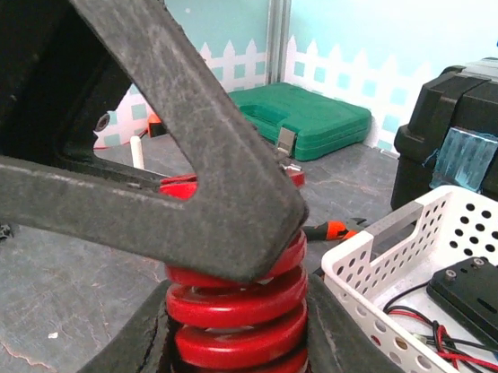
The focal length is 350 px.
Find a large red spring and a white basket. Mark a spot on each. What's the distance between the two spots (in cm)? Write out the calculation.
Large red spring: pixel (240, 335), depth: about 6.9 cm
White basket: pixel (461, 225), depth: about 35.1 cm
Offset across the image: about 23.5 cm
Depth offset = 35.1 - 6.9 = 28.2 cm
Distance = sqrt(offset across the image^2 + depth offset^2) = sqrt(23.5^2 + 28.2^2) = 36.7 cm
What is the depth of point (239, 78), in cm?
76.1
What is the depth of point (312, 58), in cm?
71.6
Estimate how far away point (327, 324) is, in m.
0.064
